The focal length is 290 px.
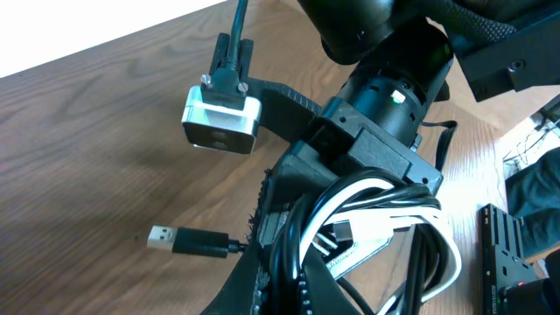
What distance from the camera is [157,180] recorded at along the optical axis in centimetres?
36.8

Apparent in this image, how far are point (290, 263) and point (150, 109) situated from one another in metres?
0.43

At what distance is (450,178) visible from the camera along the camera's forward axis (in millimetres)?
576

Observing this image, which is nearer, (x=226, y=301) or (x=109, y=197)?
(x=226, y=301)

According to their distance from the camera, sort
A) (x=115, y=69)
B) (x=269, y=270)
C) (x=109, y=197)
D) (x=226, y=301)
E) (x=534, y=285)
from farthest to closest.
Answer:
(x=115, y=69) → (x=534, y=285) → (x=109, y=197) → (x=269, y=270) → (x=226, y=301)

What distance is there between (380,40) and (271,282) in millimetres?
141

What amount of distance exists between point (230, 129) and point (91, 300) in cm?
24.6

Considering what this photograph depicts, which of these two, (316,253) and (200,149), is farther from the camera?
(200,149)

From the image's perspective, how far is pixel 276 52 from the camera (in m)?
0.66

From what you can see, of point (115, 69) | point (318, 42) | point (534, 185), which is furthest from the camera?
point (534, 185)

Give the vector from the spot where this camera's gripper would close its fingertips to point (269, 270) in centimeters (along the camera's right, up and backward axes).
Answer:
(-0.2, 0.2, 1.5)

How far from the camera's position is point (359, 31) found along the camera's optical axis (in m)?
0.16

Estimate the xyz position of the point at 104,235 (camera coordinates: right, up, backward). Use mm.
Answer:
(-193, -85, -307)

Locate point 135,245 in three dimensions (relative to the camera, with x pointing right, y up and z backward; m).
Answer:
(-0.162, -0.097, -0.312)

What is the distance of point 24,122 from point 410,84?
446 millimetres

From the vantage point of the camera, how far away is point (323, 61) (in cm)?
70.8

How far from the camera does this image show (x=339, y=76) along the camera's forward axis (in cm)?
68.8

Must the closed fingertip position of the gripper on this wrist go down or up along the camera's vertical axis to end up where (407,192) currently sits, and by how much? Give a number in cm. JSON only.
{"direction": "up", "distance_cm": 1.9}

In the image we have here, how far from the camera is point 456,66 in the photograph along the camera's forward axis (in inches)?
29.48

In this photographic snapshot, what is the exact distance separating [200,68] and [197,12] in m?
0.22

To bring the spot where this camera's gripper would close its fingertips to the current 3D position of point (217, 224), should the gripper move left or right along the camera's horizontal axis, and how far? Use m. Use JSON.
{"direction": "left", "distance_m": 0.080}

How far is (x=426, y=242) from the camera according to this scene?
0.432 ft

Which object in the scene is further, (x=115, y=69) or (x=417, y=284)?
(x=115, y=69)

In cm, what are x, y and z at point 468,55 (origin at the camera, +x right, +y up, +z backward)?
(9.6, 5.3, -14.4)

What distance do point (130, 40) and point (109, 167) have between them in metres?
0.29

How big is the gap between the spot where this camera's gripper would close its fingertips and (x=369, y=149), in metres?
0.06

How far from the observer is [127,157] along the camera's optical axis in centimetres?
37.4
